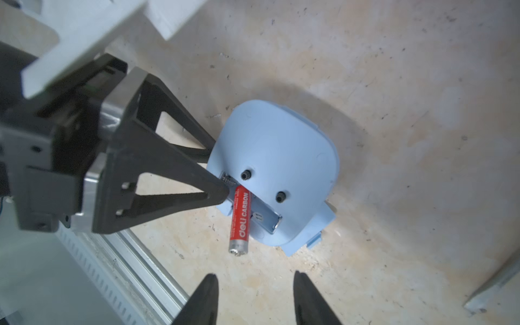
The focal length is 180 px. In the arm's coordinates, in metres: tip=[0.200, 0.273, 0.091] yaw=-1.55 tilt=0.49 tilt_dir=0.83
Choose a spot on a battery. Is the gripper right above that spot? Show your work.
Battery: at (240, 219)
Where the gripper would land: (278, 238)
Offset right in the image ≈ -0.025 m
Offset up in the image ≈ 0.015 m
Image right, in the arm's axes = (cos(yaw), sin(yaw)) = (cos(-1.55), sin(-1.55)) = (0.021, -1.000)
Image up, in the arm's axes = (-sin(yaw), cos(yaw)) = (1.000, 0.021)
Move = offset right × image right + offset up × image up = -0.025 × (0.021, -1.000) + 0.015 × (1.000, 0.021) = (0.014, 0.025) m
New position = tip + move = (0.200, 0.273) + (0.014, 0.025) = (0.214, 0.298) m
Length of the move = √(0.014² + 0.025²) = 0.029 m
Lined up (within 0.02 m)? 0.029 ≥ 0.02, so no
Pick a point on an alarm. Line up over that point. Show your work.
Alarm: at (275, 145)
Where the gripper would land: (278, 238)
Offset right in the image ≈ -0.004 m
Offset up in the image ≈ 0.063 m
Image right, in the arm's axes = (cos(yaw), sin(yaw)) = (cos(-1.55), sin(-1.55)) = (0.021, -1.000)
Image up, in the arm's axes = (-sin(yaw), cos(yaw)) = (1.000, 0.021)
Move = offset right × image right + offset up × image up = -0.004 × (0.021, -1.000) + 0.063 × (1.000, 0.021) = (0.063, 0.005) m
New position = tip + move = (0.200, 0.273) + (0.063, 0.005) = (0.263, 0.278) m
Length of the move = √(0.063² + 0.005²) = 0.063 m
Lined up already (within 0.02 m)? 0.063 ≥ 0.02, so no
